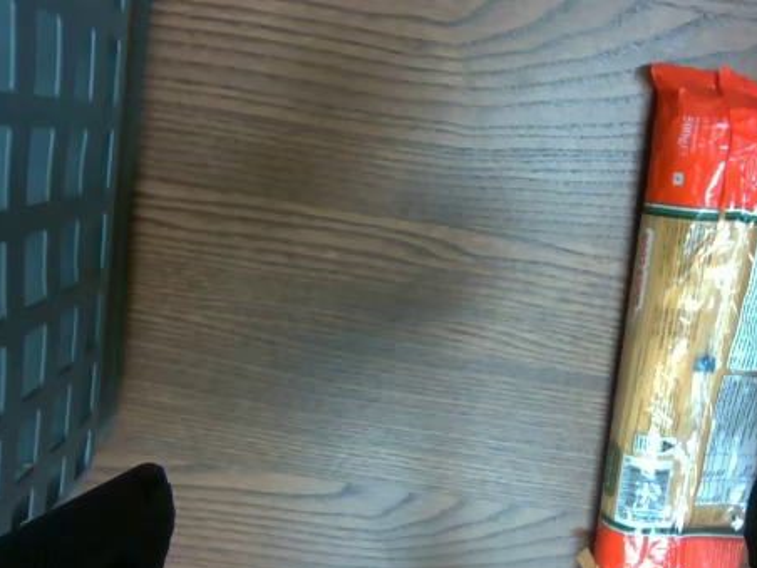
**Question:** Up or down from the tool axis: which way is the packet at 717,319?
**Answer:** Down.

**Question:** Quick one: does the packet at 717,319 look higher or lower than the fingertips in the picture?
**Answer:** Higher.

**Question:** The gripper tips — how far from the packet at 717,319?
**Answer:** 22.2 cm.

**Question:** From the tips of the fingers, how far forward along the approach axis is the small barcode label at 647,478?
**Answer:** 15.3 cm.

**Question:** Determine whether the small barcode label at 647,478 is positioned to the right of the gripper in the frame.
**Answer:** Yes.

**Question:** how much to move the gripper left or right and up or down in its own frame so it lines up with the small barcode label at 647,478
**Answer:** 10.7 cm to the right, 14.4 cm down.

